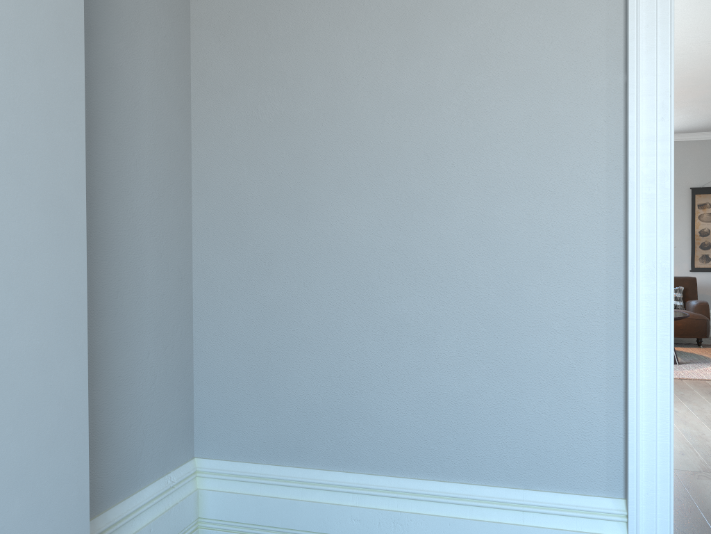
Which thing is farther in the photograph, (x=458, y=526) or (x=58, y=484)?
(x=458, y=526)

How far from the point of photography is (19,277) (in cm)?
121

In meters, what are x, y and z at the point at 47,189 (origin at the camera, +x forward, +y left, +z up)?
(1.28, 0.64, 0.15)

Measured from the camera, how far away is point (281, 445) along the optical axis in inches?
88.9

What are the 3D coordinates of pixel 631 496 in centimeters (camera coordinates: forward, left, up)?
(189, -85, -72)

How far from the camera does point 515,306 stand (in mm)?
2020

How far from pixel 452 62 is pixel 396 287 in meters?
0.78

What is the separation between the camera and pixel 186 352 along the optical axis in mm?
2307

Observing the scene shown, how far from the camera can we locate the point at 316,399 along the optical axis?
2217 millimetres

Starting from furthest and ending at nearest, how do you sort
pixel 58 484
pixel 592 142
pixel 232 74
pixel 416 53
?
pixel 232 74
pixel 416 53
pixel 592 142
pixel 58 484

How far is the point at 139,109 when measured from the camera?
6.68 ft

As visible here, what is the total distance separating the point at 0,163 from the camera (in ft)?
3.82

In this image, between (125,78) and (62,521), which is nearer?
(62,521)

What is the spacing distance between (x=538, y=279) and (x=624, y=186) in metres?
0.39

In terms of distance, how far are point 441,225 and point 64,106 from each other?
121 centimetres

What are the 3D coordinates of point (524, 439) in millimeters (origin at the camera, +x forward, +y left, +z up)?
(2019, -554, -579)

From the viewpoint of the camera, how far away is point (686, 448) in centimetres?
354

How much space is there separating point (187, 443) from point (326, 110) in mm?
1337

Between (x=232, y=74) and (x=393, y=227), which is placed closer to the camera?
(x=393, y=227)

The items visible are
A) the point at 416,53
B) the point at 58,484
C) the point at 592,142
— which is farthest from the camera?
the point at 416,53

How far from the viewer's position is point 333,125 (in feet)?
7.17

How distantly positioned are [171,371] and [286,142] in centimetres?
92

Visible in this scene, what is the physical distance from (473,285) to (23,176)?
137 centimetres
